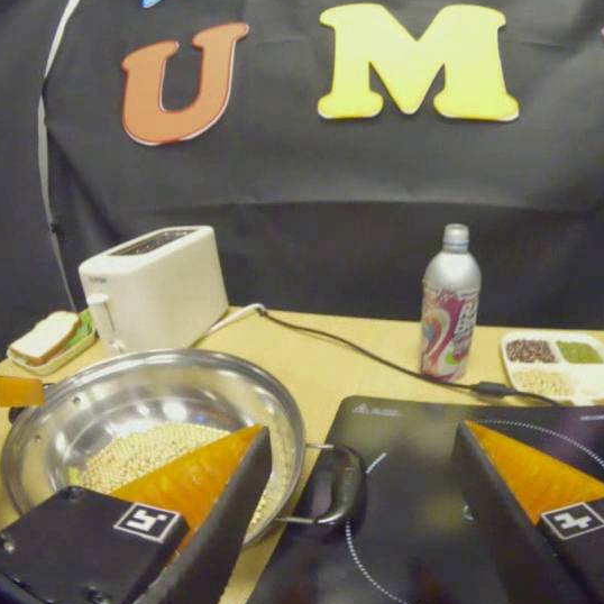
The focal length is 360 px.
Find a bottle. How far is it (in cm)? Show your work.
Position in the image: (449, 302)
Endpoints: (422, 300), (478, 304)
Span in the image = √((478 - 422)² + (304 - 300)²) = 56 px
Actual span ≈ 6.4 cm
Depth = focal length × actual span / span in the image = 360 × 6.4 / 56 = 41.1 cm
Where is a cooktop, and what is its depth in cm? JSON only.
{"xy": [421, 543], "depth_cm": 17.2}
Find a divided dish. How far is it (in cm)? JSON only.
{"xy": [561, 364], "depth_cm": 41.3}
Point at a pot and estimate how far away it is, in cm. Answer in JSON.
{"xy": [142, 366], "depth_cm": 31.7}
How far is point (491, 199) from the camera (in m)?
0.594
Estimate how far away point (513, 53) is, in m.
0.478
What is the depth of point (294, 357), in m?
0.485
